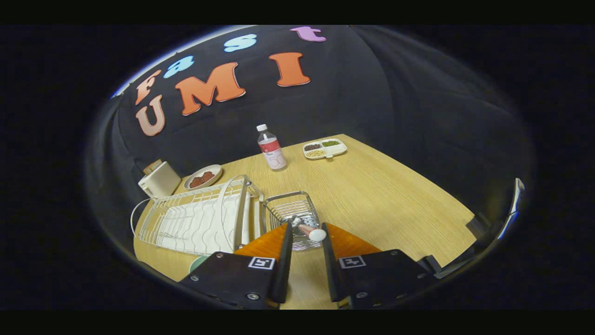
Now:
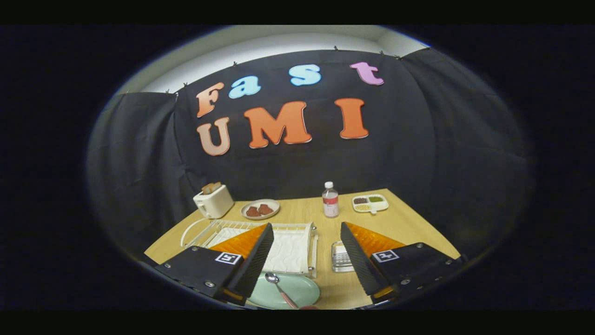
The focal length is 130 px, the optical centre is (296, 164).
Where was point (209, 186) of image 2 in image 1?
[150, 166]
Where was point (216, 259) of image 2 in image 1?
on the gripper
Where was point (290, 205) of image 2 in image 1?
[235, 167]
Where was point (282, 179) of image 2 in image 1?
[223, 136]
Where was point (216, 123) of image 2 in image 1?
[151, 103]
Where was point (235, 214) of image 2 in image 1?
[181, 189]
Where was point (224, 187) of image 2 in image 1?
[165, 163]
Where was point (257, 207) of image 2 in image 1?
[201, 177]
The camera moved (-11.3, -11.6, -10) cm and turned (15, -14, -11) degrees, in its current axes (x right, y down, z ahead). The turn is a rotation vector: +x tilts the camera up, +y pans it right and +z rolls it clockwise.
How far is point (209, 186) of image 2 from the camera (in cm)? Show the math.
Same point in image 1: (150, 166)
Lens distortion: too large to triangulate
Depth by eye ≈ 56.3 cm
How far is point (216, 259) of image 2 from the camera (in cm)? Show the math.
Same point in image 1: it moves with the camera, so can't triangulate
Depth by eye ≈ 5.5 cm
